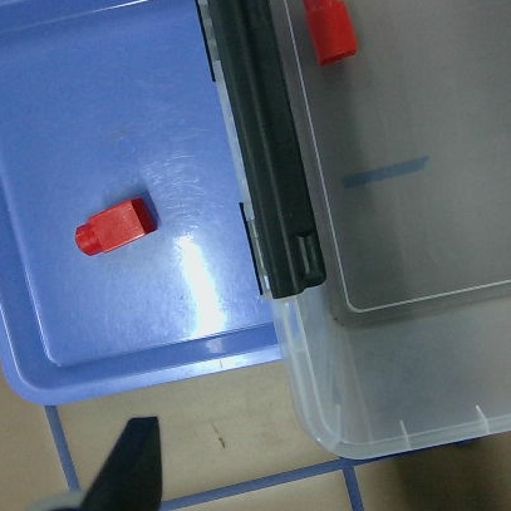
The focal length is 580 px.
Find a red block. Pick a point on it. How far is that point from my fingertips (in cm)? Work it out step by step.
Where the fingertips would meet: at (341, 420), depth ≈ 16.0 cm
Red block: at (127, 221), depth ≈ 46.6 cm
Forward = object depth - fingertip depth = 46.6 - 16.0 = 30.6 cm
Right of the fingertips ≈ -14.9 cm
Down from the fingertips ≈ -4.8 cm
Total distance = √(forward² + right² + down²) = √(30.6² + (-14.9)² + (-4.8)²) = 34.4 cm
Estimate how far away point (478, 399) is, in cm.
35.2
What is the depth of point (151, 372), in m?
0.480
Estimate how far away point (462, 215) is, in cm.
48.7
